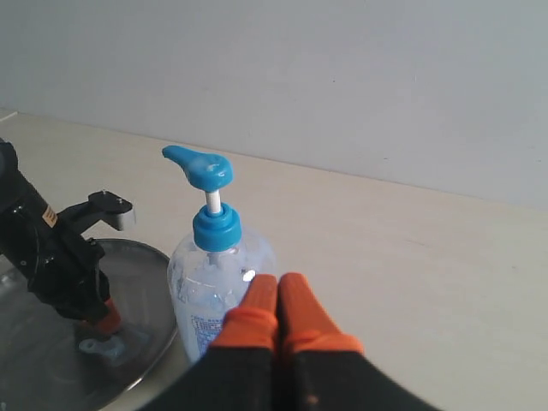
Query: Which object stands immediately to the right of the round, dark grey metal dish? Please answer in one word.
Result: Bottle
Query: What's the camera depth reading for the pale wall at (342, 77) in mm?
Result: It's about 648 mm away.
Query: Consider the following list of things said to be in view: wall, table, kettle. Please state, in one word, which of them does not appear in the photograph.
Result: Kettle
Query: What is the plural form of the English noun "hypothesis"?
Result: Hypotheses
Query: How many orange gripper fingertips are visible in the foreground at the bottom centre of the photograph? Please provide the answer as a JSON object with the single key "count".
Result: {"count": 2}
